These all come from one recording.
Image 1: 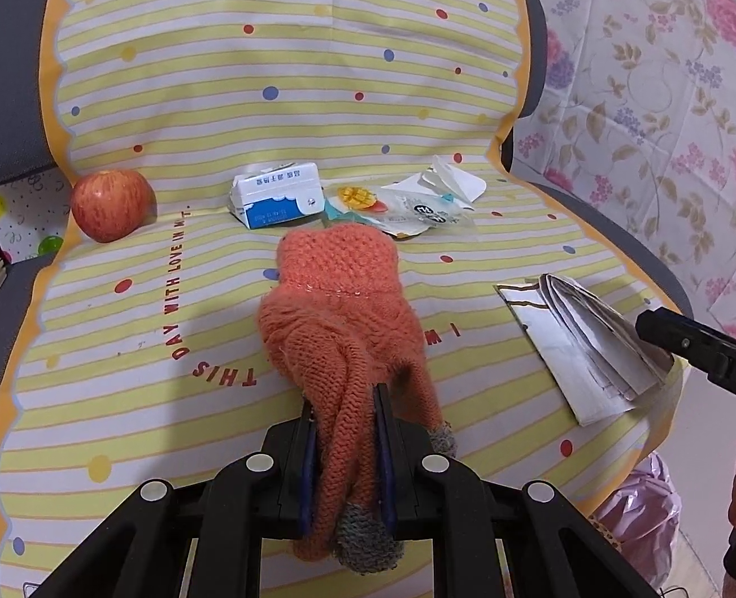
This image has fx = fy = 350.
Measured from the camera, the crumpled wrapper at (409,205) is 0.31 m away.
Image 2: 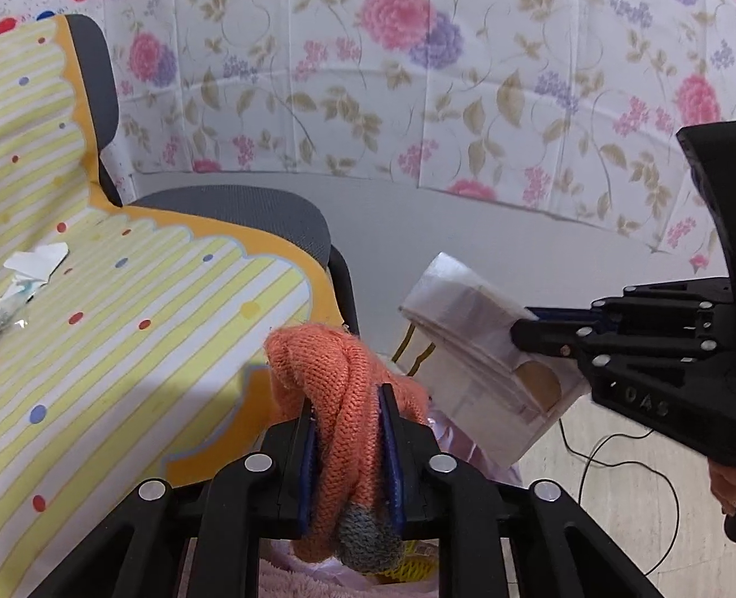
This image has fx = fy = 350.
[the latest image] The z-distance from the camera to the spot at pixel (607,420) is 0.66 m.
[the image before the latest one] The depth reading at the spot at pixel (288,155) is 0.34 m.
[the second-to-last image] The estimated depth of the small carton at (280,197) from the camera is 0.25 m.
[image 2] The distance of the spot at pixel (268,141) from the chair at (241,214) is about 0.31 m.
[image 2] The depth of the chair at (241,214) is 0.31 m.
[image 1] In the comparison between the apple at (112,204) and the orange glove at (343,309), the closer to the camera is the orange glove.
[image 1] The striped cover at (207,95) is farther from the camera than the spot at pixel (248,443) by 0.12 m.
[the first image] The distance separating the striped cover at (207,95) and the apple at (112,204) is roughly 0.13 m.
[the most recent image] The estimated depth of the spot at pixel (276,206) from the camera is 0.32 m.
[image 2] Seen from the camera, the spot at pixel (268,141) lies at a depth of 0.55 m.
